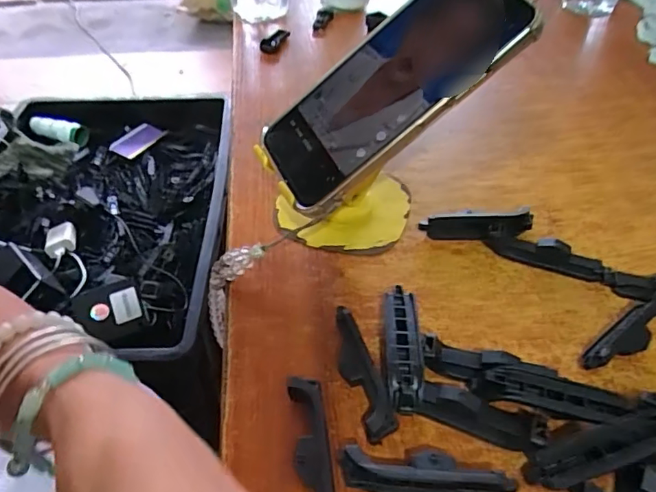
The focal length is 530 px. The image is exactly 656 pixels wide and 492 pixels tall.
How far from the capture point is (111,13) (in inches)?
83.69

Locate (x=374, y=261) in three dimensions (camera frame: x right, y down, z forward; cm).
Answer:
(3.0, 1.0, 34.3)

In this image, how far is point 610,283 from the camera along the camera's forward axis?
12.98 inches

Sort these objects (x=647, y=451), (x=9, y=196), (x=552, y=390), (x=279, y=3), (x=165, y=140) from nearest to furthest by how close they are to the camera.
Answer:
(x=647, y=451) < (x=552, y=390) < (x=279, y=3) < (x=9, y=196) < (x=165, y=140)

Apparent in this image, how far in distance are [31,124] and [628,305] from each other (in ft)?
3.413

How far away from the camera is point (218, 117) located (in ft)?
3.296

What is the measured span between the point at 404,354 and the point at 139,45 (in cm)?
202.9

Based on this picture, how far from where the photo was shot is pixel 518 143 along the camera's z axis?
0.435 m

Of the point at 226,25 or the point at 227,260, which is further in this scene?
the point at 226,25

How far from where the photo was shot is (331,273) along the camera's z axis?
0.336 m

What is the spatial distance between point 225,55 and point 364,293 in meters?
1.636

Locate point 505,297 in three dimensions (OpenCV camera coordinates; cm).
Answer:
(10.8, 3.1, 32.3)

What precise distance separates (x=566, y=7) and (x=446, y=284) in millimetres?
504

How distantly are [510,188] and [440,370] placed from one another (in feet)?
0.572

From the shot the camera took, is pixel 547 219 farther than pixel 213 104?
No

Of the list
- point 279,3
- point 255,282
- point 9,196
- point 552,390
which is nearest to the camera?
point 552,390

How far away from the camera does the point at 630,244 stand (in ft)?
1.180

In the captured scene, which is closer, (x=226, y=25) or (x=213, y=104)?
(x=213, y=104)

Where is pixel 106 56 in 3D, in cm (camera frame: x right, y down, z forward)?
(-76.1, -65.3, 178.1)

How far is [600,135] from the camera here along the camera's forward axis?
0.446 metres

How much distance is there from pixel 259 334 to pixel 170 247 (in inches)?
21.42

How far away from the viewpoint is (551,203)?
385mm
